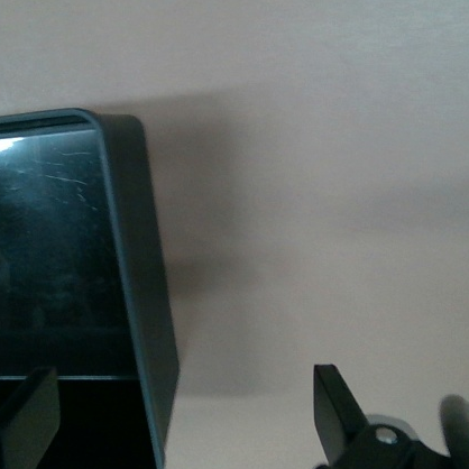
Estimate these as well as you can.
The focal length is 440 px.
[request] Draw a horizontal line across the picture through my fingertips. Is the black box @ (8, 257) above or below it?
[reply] Above.
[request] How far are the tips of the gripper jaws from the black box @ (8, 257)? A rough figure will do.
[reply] Approximately 242 millimeters.
